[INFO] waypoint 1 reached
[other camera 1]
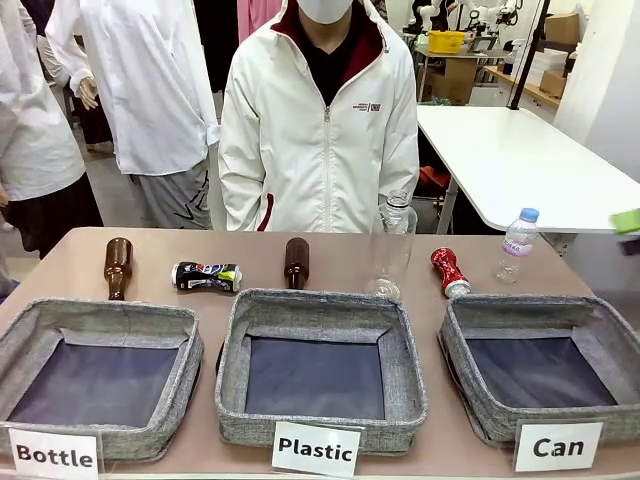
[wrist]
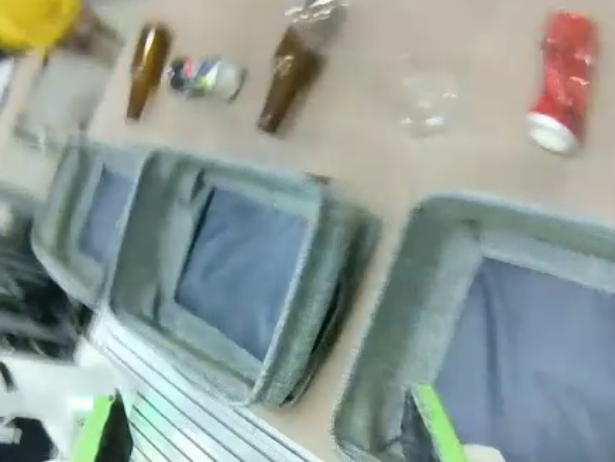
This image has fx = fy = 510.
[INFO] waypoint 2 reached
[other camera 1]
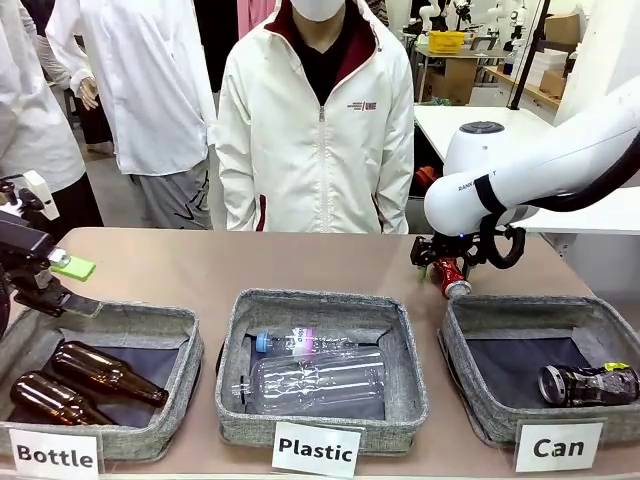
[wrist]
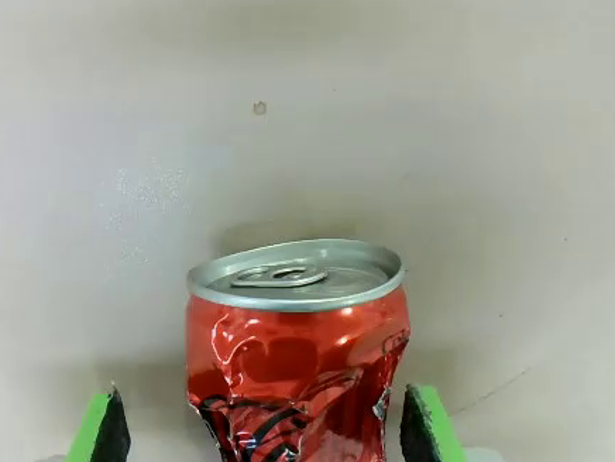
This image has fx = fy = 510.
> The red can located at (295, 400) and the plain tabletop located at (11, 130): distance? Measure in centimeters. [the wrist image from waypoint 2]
10.5cm.
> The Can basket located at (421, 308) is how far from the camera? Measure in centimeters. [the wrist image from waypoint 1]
43.3cm.
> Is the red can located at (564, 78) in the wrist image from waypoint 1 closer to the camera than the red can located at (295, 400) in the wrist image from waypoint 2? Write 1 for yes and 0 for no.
0
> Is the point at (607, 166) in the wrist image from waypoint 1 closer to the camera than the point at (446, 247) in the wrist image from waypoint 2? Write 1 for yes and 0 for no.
0
